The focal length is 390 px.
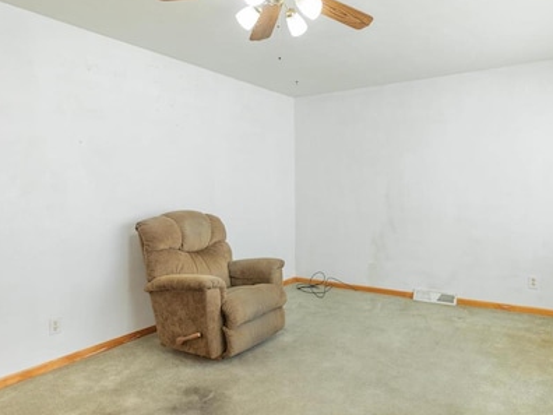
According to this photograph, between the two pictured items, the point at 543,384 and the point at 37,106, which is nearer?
the point at 543,384

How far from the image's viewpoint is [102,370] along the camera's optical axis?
300 centimetres

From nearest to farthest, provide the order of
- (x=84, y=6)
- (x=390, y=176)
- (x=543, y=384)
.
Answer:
(x=543, y=384), (x=84, y=6), (x=390, y=176)

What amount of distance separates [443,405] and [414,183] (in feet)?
8.45

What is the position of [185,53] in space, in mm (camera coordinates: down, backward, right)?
(-1392, -3626, -798)

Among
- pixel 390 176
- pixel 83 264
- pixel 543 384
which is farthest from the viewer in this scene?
pixel 390 176

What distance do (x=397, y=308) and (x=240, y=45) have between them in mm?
2940

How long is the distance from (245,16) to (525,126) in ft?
9.91

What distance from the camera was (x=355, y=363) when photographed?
2.81 meters

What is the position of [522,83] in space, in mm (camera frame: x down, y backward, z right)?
(-1231, -3521, 2445)

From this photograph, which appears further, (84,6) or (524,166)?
(524,166)

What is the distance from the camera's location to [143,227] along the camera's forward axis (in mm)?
3227

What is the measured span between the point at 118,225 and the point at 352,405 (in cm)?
232

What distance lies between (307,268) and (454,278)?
1875 mm

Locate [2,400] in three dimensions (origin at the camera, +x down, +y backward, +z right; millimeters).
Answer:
(1150, -2697, -1616)

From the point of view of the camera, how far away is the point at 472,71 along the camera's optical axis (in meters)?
3.80

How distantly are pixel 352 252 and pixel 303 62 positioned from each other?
7.70 feet

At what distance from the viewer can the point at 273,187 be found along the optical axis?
197 inches

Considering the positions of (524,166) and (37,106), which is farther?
(524,166)

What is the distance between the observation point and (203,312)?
9.40ft

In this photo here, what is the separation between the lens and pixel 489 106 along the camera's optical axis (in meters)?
3.73

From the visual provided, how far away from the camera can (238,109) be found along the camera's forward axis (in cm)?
448

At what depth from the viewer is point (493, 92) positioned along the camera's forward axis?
3.69m
